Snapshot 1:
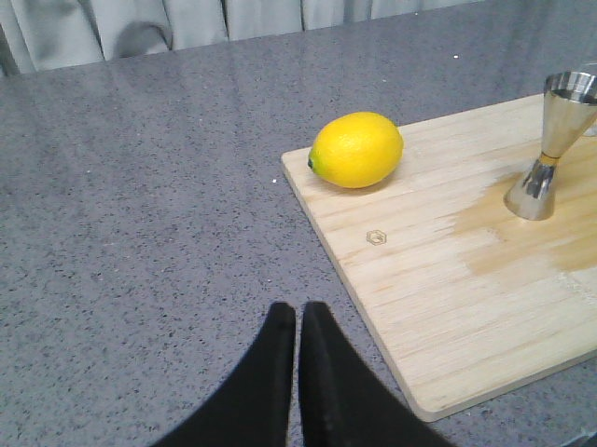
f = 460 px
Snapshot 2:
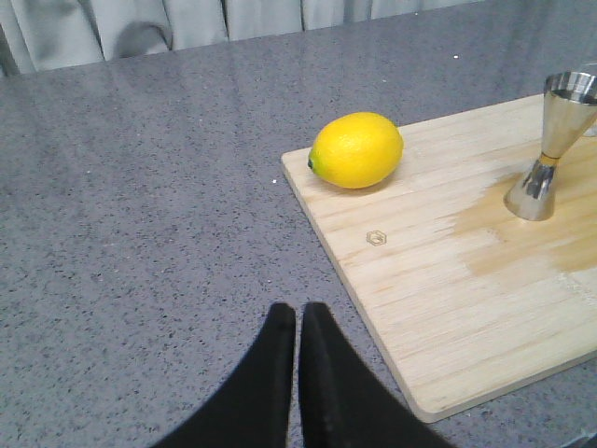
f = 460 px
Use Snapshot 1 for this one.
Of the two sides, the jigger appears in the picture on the right.
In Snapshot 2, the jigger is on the right.
